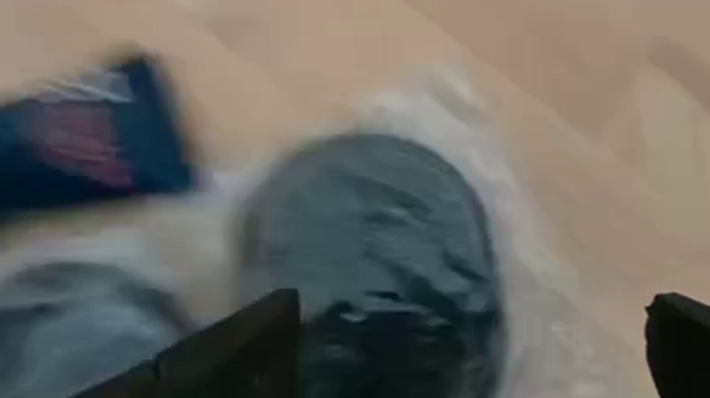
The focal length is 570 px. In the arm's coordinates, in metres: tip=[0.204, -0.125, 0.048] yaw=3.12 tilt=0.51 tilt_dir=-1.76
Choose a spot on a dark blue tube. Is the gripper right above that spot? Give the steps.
Dark blue tube: at (6, 168)
Going straight down, the gripper lands at: (436, 309)
Gap right in the picture ≈ -0.110 m
Gap up in the picture ≈ 0.034 m
Picture right, in the arm's axes = (cos(yaw), sin(yaw)) = (cos(3.12), sin(3.12)) = (-1.000, 0.022)
Picture up, in the arm's axes = (-sin(yaw), cos(yaw)) = (-0.022, -1.000)
Move = gap right × picture right + gap up × picture up = -0.110 × (-1.000, 0.022) + 0.034 × (-0.022, -1.000) = (0.109, -0.036) m
New position = tip + move = (0.204, -0.125) + (0.109, -0.036) = (0.313, -0.161) m
Length of the move = √(0.109² + (-0.036)²) = 0.115 m
Lined up (within 0.02 m)? 0.115 ≥ 0.02, so no
